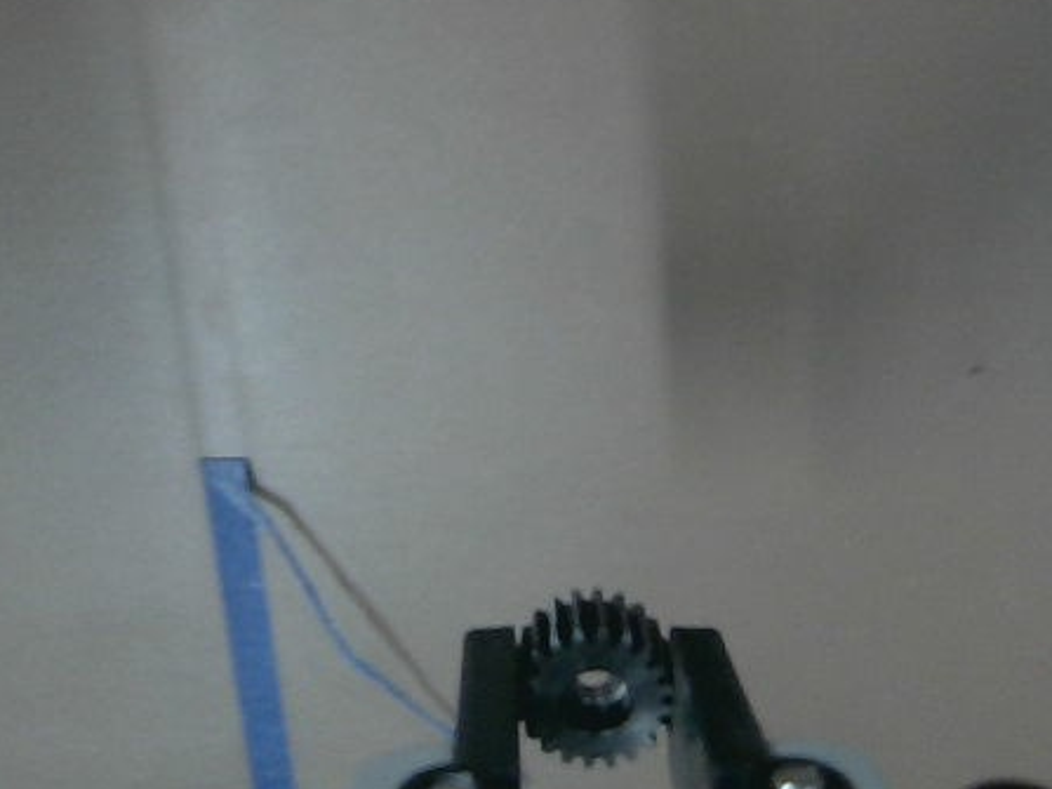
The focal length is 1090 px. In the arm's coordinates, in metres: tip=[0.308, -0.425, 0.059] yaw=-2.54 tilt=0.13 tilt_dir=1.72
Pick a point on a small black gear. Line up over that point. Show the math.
Small black gear: at (596, 674)
Going straight down, the gripper lands at: (591, 698)
Offset right in the image ≈ 0.000 m
Offset up in the image ≈ 0.006 m
Image right, in the arm's axes = (cos(yaw), sin(yaw)) = (cos(-2.54), sin(-2.54)) = (-0.824, -0.566)
Image up, in the arm's axes = (-sin(yaw), cos(yaw)) = (0.566, -0.824)
Move = offset right × image right + offset up × image up = 0.000 × (-0.824, -0.566) + 0.006 × (0.566, -0.824) = (0.003, -0.005) m
Goal = tip + move = (0.308, -0.425) + (0.003, -0.005) = (0.311, -0.430) m
Distance to move = √(0.003² + (-0.005)²) = 0.006 m
Already lined up (within 0.02 m)? 0.006 < 0.02, so yes
